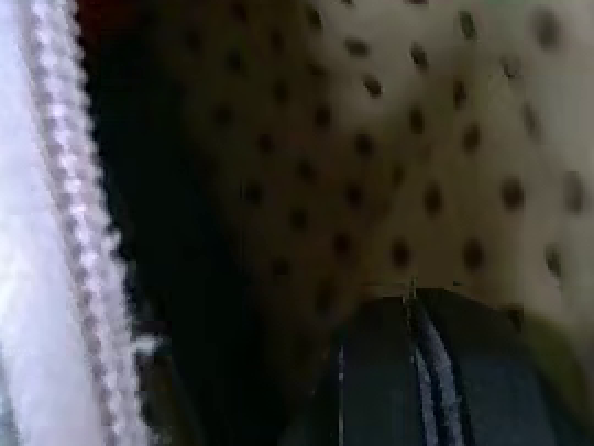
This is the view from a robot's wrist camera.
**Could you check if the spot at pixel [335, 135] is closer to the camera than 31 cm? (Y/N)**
Y

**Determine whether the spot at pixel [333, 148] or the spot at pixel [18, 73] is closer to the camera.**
spot at pixel [18, 73]

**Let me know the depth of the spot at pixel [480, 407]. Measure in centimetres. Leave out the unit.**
6.9

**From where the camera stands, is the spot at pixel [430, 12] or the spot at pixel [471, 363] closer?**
spot at pixel [471, 363]

